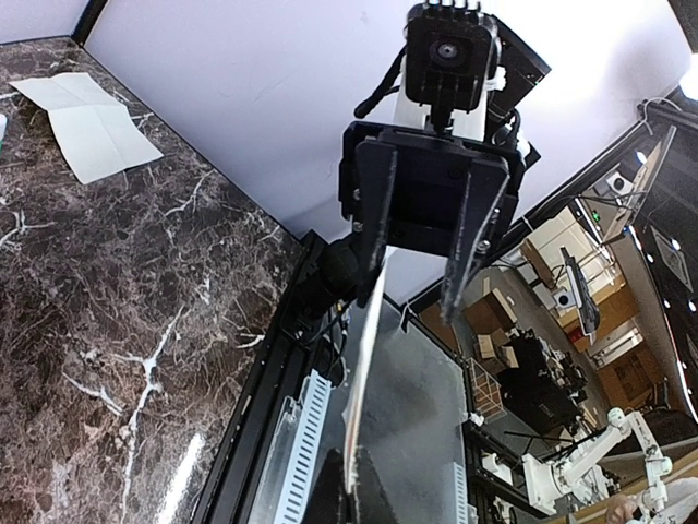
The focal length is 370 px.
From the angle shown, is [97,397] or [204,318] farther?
[204,318]

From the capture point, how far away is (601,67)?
0.526 m

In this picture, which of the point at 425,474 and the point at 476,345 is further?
the point at 476,345

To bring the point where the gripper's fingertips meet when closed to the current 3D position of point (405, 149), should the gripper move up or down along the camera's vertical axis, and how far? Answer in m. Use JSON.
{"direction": "up", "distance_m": 0.113}

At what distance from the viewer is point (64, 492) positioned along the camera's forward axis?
214 mm

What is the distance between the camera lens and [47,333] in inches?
11.29

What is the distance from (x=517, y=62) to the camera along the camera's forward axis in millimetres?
200

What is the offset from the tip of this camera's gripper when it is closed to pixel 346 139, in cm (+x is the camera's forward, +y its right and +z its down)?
(10.7, 0.1, -12.2)

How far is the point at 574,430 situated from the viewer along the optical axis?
3.301m

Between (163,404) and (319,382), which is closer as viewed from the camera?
(163,404)

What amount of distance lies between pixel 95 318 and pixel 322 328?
1.186ft

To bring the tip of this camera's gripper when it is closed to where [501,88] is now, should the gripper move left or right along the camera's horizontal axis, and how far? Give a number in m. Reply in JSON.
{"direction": "right", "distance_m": 0.104}

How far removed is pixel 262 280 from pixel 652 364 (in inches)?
209.37

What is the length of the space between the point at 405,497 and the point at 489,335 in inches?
130.69

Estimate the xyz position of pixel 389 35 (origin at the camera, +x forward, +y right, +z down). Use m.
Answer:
(0.577, 0.089, -0.404)

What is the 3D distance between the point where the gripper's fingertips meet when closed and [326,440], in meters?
0.423

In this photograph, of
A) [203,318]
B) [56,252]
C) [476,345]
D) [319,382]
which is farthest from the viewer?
[476,345]

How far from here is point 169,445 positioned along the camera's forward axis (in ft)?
1.047

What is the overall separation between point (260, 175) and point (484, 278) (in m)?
3.434

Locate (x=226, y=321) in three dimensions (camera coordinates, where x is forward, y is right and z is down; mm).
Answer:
(482, -152, 77)

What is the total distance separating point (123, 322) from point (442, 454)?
59.7 centimetres

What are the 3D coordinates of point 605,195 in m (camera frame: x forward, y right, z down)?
(0.635, 0.553, -0.140)

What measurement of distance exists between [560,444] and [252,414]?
4075 millimetres

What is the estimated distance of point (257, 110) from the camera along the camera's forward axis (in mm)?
677

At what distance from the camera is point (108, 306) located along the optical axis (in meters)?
0.361

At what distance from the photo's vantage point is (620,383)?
378.3 cm

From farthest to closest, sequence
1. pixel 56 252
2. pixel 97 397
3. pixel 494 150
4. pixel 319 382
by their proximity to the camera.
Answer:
pixel 319 382
pixel 56 252
pixel 97 397
pixel 494 150
